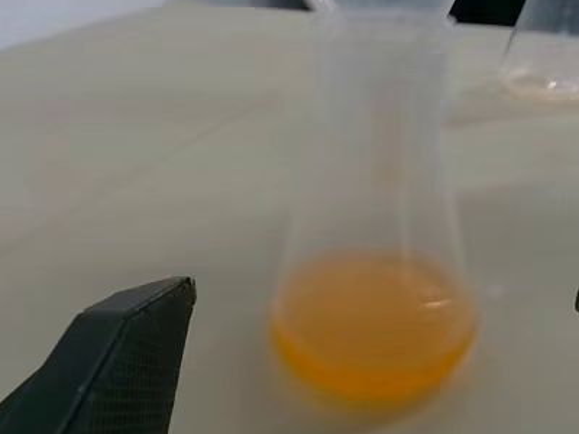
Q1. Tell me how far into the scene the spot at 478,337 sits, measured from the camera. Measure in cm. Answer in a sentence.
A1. The spot at 478,337 lies at roughly 22.8 centimeters from the camera.

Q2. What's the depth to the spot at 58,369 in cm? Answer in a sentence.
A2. In camera coordinates, the spot at 58,369 has a depth of 6.6 centimeters.

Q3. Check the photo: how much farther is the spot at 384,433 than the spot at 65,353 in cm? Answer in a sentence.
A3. The spot at 384,433 is farther from the camera than the spot at 65,353 by 12.2 centimeters.

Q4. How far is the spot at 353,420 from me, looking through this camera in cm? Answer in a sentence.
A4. The spot at 353,420 is at a depth of 19.7 centimeters.

